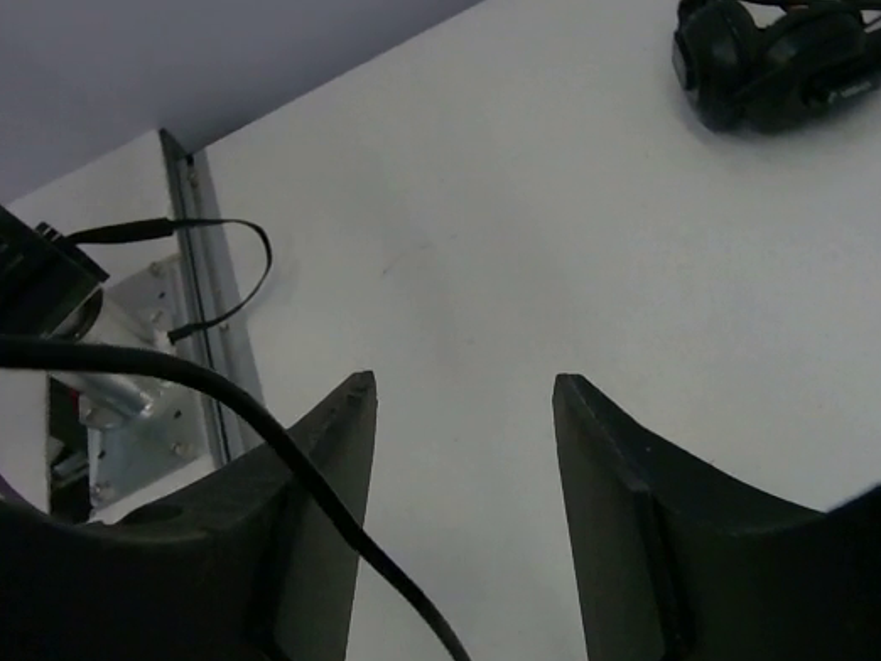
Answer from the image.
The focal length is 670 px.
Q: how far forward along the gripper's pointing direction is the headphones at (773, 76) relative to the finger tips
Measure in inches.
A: Around 11.4 in to go.
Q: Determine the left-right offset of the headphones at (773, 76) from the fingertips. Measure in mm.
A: 194 mm to the right or so.
